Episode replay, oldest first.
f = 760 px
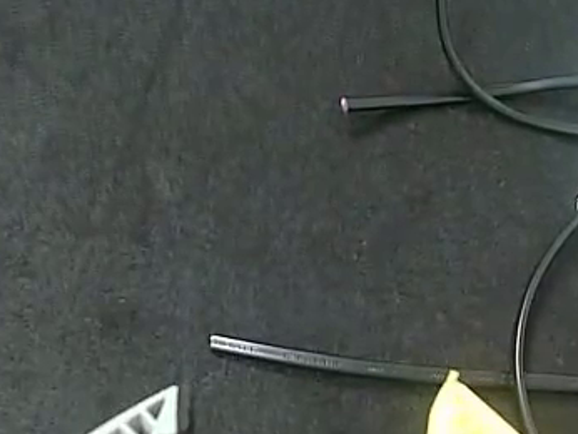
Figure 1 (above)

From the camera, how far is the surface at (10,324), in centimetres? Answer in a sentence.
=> The range from the camera to the surface at (10,324) is 22cm.
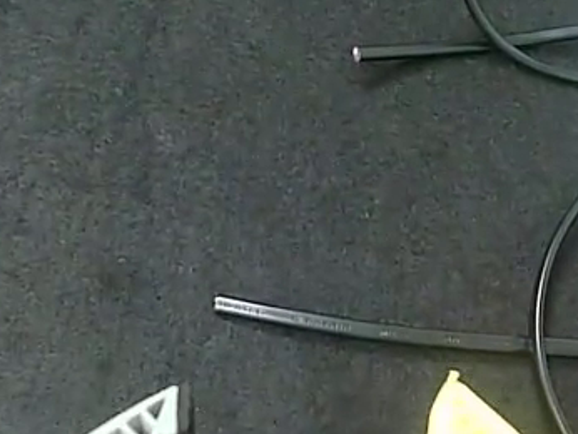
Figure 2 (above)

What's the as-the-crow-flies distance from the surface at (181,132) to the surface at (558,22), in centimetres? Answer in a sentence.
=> The surface at (181,132) and the surface at (558,22) are 13cm apart.
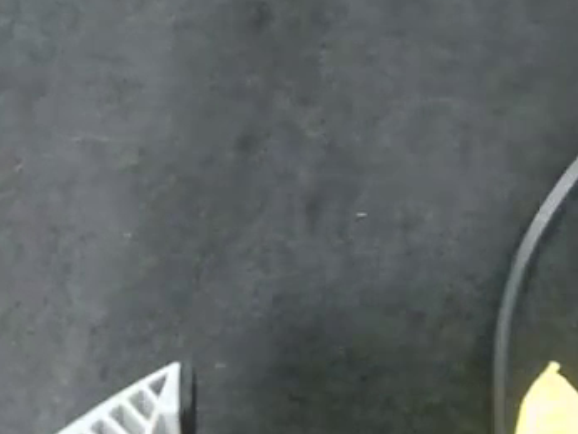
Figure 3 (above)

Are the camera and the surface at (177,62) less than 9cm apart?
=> no
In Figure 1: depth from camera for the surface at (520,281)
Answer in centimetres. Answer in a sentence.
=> The distance between the camera and the surface at (520,281) comes out to 24cm.
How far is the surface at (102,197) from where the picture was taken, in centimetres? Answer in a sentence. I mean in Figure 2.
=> The surface at (102,197) has a depth from the camera of 22cm.
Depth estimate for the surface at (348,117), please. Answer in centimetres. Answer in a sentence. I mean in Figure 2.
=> The surface at (348,117) has a depth from the camera of 24cm.
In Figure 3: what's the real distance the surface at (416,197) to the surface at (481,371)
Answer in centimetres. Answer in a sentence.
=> distance from the surface at (416,197) to the surface at (481,371) is roughly 4cm
